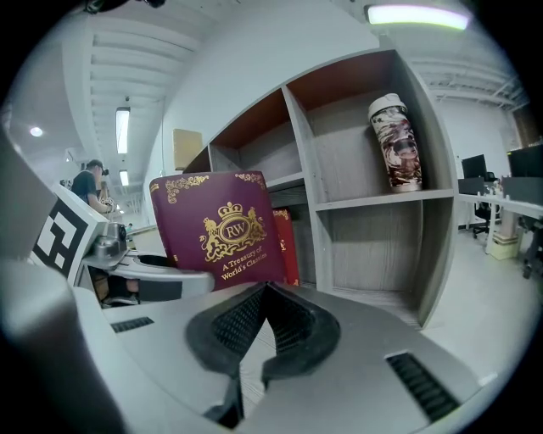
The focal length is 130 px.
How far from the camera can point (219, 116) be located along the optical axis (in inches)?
20.07

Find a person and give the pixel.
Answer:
[88,181]

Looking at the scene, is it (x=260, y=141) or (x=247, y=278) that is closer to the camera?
(x=247, y=278)

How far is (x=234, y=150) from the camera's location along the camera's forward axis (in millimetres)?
454

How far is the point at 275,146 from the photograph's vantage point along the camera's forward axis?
1.244 ft

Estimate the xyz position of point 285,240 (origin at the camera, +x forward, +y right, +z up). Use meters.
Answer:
(0.373, 0.045, -0.065)

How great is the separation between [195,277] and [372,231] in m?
0.38

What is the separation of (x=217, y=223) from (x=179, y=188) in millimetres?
58

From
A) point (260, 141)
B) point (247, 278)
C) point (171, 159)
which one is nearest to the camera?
point (247, 278)

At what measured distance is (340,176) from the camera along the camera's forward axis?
295 millimetres

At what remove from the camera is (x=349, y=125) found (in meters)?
0.25

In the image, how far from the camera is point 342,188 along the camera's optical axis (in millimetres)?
299

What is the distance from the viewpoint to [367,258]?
0.29 metres

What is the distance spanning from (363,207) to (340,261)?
0.17m

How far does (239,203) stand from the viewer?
16.7cm

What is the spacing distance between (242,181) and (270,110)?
0.25 meters

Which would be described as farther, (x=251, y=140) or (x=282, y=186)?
(x=251, y=140)

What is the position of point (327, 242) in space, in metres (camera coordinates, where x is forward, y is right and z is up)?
(0.293, 0.140, -0.059)
